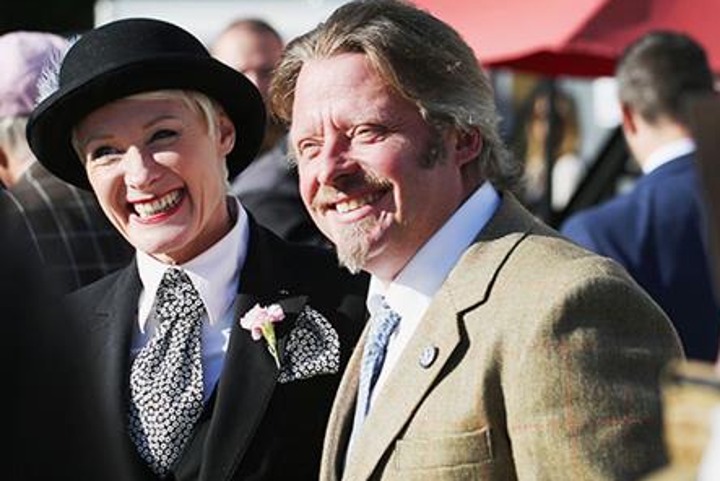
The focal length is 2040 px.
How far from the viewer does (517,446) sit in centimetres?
327

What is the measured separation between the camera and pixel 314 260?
14.8 ft

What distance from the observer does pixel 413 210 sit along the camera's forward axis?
3830 mm

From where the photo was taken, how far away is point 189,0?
1378cm

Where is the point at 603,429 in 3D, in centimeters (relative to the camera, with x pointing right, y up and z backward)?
(39, -30, -324)

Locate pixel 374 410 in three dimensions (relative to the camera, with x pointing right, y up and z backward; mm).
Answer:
(25, -295, -3544)

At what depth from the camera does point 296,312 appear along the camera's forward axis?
4.28 metres

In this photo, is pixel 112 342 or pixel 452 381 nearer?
pixel 452 381

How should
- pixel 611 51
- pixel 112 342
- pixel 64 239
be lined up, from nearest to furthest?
pixel 112 342 → pixel 64 239 → pixel 611 51

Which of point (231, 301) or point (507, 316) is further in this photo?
point (231, 301)

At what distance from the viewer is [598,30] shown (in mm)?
7324

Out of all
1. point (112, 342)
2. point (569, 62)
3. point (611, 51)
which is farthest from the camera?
point (569, 62)

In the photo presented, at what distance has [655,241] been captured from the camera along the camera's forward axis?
6.25 metres

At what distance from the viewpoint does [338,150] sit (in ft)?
12.9

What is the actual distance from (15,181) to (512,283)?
110 inches

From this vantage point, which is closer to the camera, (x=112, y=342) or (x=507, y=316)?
(x=507, y=316)

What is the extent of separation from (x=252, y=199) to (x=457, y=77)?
290 cm

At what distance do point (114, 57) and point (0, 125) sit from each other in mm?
1796

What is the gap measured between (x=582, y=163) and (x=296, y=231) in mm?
7898

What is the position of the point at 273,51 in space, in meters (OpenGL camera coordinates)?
(-0.33, 0.72, -7.77)

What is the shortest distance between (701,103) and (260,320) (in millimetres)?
2496

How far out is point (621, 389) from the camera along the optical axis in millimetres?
3287

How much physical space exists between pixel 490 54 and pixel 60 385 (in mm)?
5931
